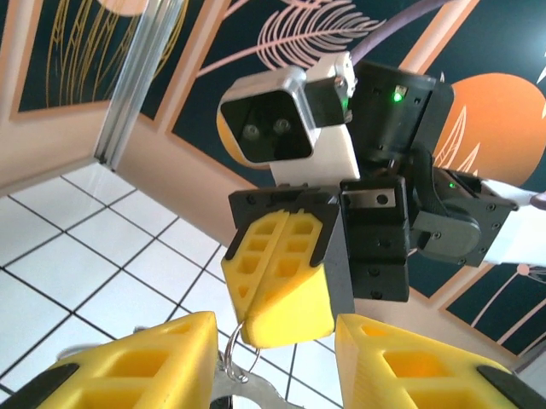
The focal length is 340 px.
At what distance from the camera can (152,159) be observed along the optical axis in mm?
735

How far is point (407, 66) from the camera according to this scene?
57.5 centimetres

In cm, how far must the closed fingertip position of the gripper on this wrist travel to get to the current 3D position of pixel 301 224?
7.6

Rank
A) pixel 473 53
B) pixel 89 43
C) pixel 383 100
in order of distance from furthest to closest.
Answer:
pixel 473 53
pixel 89 43
pixel 383 100

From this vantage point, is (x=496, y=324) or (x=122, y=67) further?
(x=496, y=324)

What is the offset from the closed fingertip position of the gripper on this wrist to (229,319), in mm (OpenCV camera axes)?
(-67, 146, 440)

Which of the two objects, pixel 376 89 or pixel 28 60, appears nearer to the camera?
pixel 376 89

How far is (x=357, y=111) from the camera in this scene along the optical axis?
23.4 cm

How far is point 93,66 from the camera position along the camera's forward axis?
21.80 inches

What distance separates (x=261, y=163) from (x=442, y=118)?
0.14 metres

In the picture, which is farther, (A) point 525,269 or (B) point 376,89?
(A) point 525,269

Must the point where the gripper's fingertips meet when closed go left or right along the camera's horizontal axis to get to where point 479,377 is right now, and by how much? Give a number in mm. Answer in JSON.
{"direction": "right", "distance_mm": 36}

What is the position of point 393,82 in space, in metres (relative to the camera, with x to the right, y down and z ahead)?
(0.080, -0.081, 0.218)

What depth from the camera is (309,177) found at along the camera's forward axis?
0.20 metres

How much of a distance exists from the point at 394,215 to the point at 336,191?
0.115 ft

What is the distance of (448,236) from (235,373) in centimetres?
18.6

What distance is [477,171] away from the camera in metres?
0.62

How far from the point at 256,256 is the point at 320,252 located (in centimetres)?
3.0

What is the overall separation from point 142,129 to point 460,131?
624 millimetres

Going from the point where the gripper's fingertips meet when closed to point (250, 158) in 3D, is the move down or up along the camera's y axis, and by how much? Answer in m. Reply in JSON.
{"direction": "up", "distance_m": 0.061}

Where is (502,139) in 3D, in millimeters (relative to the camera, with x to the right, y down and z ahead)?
(408, -119, 590)

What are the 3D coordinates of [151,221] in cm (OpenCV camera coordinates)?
(-22.0, 2.9, 61.8)

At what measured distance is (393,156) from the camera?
239 mm

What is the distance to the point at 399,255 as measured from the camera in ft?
0.59

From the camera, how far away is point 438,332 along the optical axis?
2.471ft

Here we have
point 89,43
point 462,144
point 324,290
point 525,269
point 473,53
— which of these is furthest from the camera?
point 525,269

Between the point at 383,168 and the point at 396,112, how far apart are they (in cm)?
4.8
